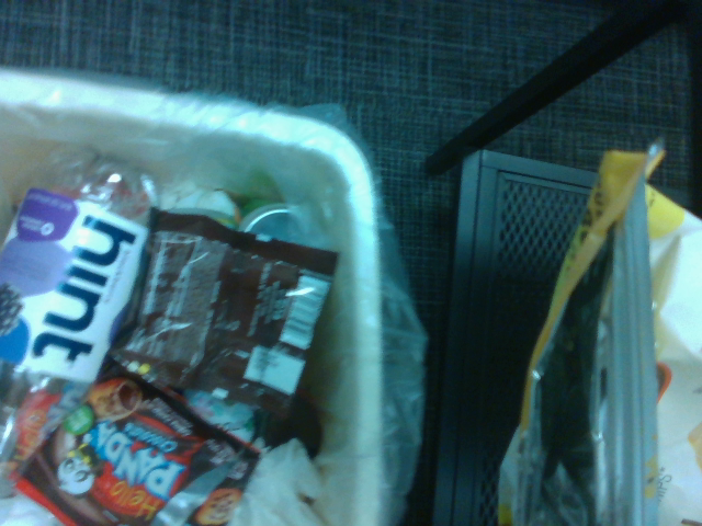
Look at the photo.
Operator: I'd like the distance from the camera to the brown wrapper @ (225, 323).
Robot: The brown wrapper @ (225, 323) sits about 36.7 cm away.
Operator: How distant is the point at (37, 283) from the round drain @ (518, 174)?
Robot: No round drain in view, so I can't say.
